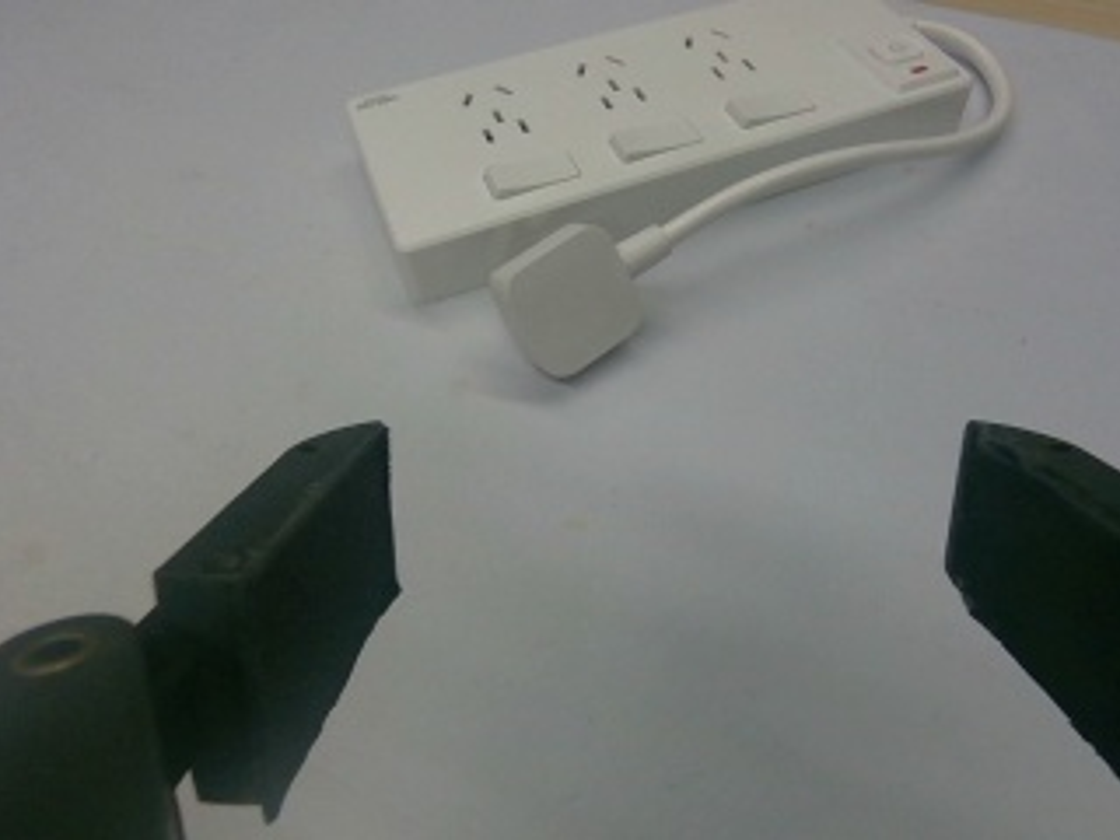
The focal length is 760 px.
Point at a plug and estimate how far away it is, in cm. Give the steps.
Position in the image: (561, 288)
Endpoints: (515, 334), (625, 266)
Apparent size = sqrt((625 - 515)**2 + (334 - 266)**2) = 129 px
Actual size ~ 3.8 cm
Depth = focal length * actual size / apparent size = 760 * 3.8 / 129 = 22.4 cm
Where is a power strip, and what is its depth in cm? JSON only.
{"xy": [589, 131], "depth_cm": 26.0}
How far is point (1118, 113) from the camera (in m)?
0.299
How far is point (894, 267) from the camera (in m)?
0.254
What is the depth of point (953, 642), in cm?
18.3
